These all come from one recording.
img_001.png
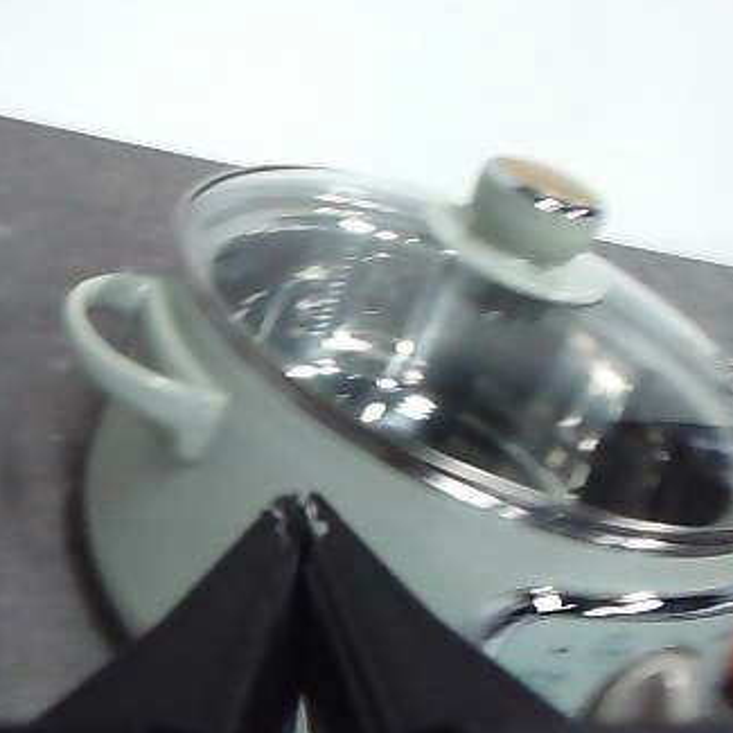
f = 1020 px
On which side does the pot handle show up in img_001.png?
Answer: left
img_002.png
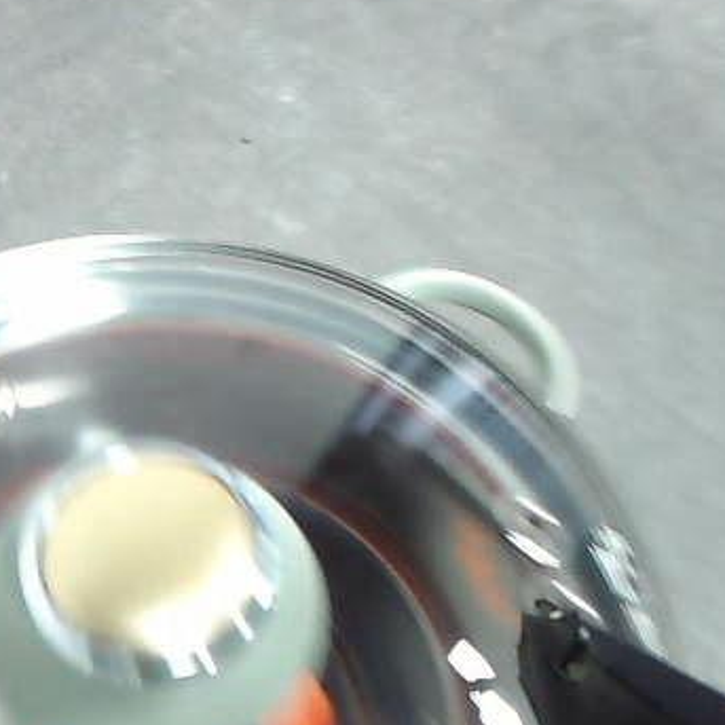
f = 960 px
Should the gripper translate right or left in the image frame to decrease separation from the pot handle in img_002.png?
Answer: right
